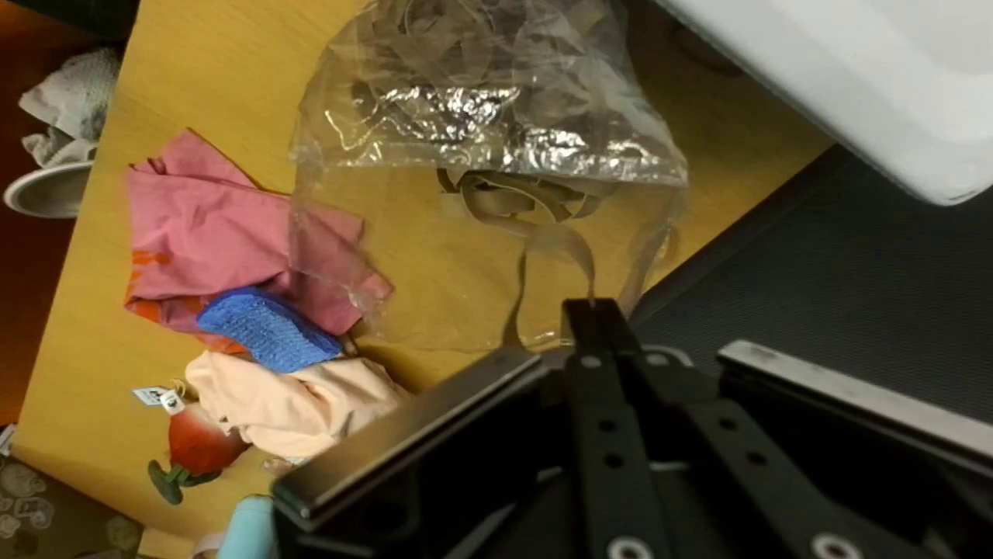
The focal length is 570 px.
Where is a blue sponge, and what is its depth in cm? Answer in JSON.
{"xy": [250, 317], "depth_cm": 46.0}
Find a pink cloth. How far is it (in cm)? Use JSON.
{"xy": [208, 223], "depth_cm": 47.1}
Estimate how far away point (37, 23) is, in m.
0.536
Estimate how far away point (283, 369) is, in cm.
52.7
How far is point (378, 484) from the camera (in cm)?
8.6
